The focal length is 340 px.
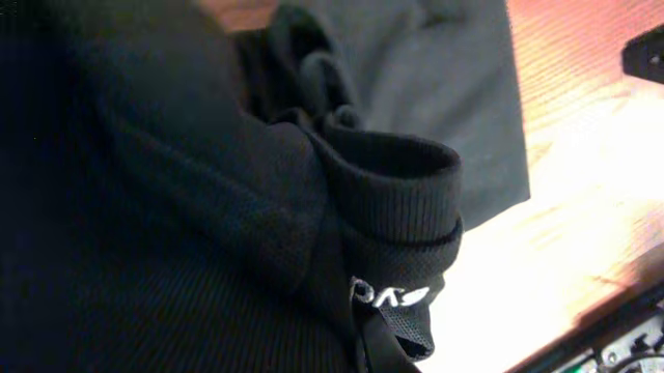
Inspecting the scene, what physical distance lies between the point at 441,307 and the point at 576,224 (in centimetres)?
15.4

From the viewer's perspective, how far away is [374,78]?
0.242m

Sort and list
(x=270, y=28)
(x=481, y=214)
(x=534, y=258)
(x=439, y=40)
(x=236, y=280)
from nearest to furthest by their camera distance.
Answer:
(x=236, y=280) < (x=270, y=28) < (x=439, y=40) < (x=481, y=214) < (x=534, y=258)

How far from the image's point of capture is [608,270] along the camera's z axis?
0.340 metres

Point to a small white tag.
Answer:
(389, 295)

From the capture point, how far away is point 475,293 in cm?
31.1

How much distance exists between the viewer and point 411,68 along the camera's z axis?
0.825 feet

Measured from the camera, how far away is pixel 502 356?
33.3cm

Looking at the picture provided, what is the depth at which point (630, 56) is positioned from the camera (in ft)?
0.563

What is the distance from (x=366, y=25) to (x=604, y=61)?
220 mm

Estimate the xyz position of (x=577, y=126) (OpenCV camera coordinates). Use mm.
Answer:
(217, -54, 298)

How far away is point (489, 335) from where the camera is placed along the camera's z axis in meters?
0.324

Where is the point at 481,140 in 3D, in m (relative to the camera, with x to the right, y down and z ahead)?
(0.121, -0.038, 0.276)

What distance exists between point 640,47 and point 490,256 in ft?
0.635

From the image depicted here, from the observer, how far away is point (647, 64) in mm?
167

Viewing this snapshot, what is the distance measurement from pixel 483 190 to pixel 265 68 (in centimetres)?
20.0

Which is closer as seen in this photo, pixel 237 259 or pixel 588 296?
pixel 237 259

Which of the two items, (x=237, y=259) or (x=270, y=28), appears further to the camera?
(x=270, y=28)
